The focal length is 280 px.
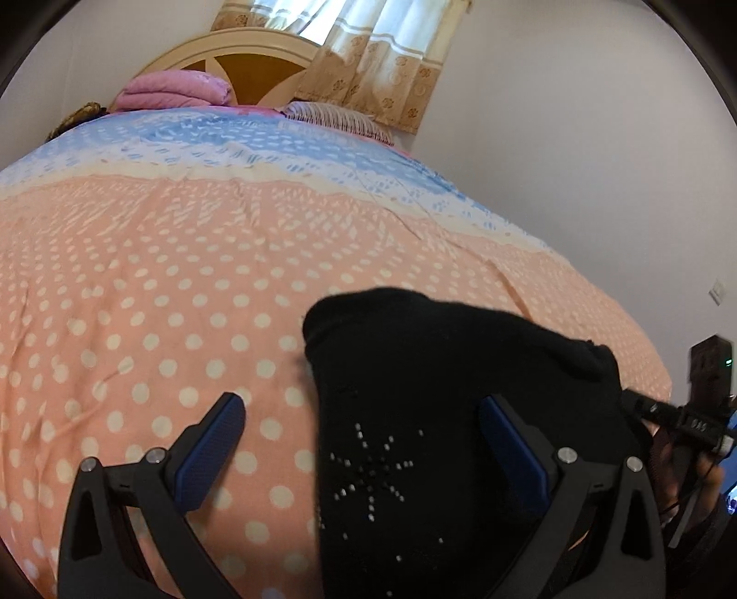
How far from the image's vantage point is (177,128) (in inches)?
18.85

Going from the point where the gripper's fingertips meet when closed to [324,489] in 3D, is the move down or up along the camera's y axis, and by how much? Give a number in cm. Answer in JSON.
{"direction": "down", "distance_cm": 3.0}

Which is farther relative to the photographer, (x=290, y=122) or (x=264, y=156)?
(x=290, y=122)

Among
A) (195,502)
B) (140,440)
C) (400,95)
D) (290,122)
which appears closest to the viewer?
(195,502)

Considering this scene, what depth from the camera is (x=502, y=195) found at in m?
1.483

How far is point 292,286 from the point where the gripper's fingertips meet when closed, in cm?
8.3

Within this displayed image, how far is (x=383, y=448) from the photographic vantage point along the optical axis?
0.105 m

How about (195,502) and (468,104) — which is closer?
(195,502)

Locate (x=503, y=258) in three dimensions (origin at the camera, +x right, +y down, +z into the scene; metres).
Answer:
(0.231, -0.091, 0.404)

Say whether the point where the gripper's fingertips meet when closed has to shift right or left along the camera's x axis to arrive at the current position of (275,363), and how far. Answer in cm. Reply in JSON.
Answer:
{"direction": "left", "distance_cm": 4.1}

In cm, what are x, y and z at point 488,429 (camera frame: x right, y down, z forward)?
(5.5, 4.9, 10.5)

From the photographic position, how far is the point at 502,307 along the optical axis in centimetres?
24.7

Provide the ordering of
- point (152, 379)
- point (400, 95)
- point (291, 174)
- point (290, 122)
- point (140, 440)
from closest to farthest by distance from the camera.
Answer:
point (140, 440) < point (152, 379) < point (291, 174) < point (290, 122) < point (400, 95)

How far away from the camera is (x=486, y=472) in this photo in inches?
3.88

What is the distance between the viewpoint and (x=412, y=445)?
10.7 cm

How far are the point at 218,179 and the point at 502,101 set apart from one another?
1986mm

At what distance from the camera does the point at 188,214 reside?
219mm

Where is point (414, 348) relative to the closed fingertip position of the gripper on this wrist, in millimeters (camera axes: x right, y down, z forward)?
(27, -18, 5)

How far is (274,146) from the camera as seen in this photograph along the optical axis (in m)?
0.501

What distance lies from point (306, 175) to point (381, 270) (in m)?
0.261

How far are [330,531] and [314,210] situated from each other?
28.5 cm

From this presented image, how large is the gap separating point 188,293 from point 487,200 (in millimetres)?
1879

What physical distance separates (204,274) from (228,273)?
1.7 centimetres

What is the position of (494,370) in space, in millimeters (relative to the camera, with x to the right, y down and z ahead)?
(70, 29, 134)

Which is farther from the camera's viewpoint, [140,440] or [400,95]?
[400,95]

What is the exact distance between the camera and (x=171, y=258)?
16.6 centimetres

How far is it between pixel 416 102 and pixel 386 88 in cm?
25.5
